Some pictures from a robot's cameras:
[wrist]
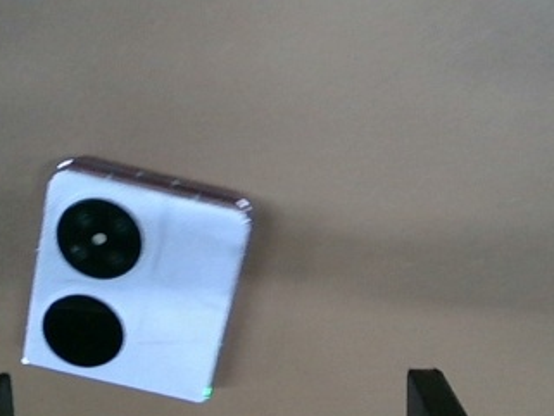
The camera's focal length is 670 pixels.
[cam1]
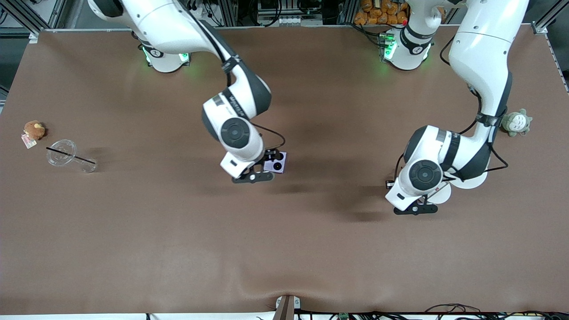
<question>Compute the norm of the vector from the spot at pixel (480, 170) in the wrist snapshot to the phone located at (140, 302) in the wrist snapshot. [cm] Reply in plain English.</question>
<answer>roughly 13.3 centimeters</answer>
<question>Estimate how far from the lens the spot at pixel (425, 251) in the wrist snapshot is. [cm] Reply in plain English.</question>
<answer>25.6 centimeters.</answer>
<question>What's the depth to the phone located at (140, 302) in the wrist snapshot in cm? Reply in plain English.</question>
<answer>About 24.8 centimeters.</answer>
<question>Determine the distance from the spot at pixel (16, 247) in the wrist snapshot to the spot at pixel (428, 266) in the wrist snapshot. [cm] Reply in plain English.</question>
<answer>I get 15.9 centimeters.</answer>
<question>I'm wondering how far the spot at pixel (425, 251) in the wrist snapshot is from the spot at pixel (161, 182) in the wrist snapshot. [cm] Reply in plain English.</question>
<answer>Best guess: 10.2 centimeters.</answer>
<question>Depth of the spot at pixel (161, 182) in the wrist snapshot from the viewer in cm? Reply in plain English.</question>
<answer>It's roughly 24.4 centimeters from the lens.</answer>
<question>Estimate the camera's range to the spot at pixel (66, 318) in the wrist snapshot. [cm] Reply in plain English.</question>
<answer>25.0 centimeters from the camera.</answer>
